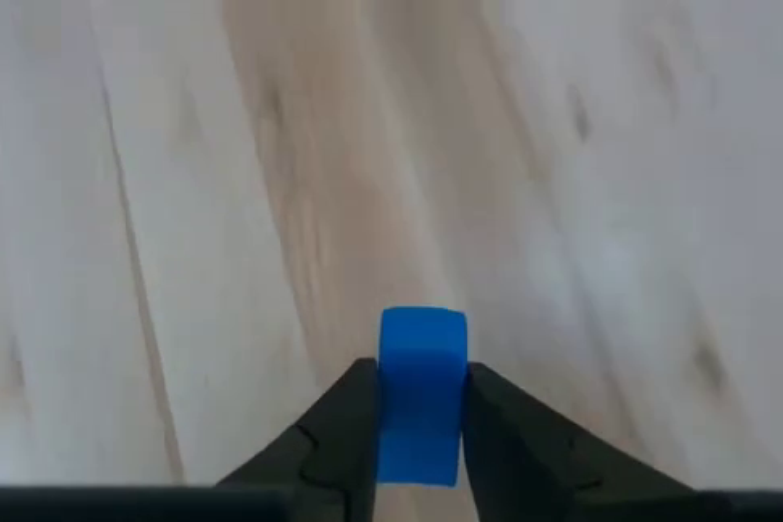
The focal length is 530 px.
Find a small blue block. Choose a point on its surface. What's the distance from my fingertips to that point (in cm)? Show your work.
Where the fingertips would meet: pixel (423, 380), depth: about 10.9 cm
Small blue block: pixel (422, 347), depth: about 10.2 cm
Ahead = object depth - fingertip depth = 10.2 - 10.9 = -0.7 cm
Right of the fingertips: about -0.1 cm
Down from the fingertips: about -0.8 cm
Distance = sqrt(ahead^2 + right^2 + down^2) = sqrt((-0.7)^2 + (-0.1)^2 + (-0.8)^2) = 1.1 cm
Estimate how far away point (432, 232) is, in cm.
14.9
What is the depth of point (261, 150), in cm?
15.9
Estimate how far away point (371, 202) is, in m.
0.153
